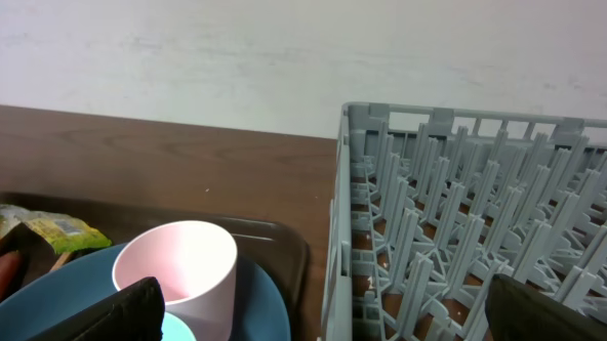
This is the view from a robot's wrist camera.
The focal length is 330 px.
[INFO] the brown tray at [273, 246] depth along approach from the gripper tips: 223 mm
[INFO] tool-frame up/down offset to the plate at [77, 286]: down 105 mm
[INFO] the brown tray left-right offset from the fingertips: left 48 mm
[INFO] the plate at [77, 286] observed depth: 251 mm
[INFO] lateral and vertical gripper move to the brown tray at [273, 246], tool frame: left 48 mm; down 138 mm
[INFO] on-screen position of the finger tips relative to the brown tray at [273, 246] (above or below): below
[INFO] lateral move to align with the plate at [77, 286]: left 183 mm
